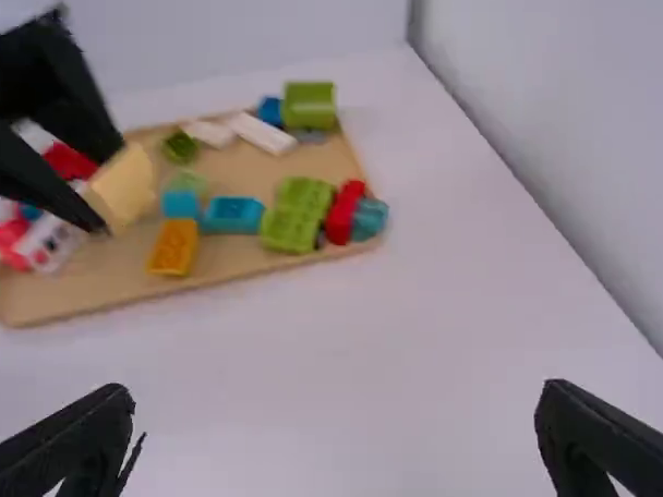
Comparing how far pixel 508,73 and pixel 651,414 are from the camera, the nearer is pixel 651,414.
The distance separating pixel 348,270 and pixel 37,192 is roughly 25.8 centimetres.
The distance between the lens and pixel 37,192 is 21.7 centimetres.
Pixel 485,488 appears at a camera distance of 28.8 centimetres.
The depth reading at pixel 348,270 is 40.8 centimetres.
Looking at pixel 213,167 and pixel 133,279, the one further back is pixel 213,167.
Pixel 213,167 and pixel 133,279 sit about 16.8 centimetres from each other.
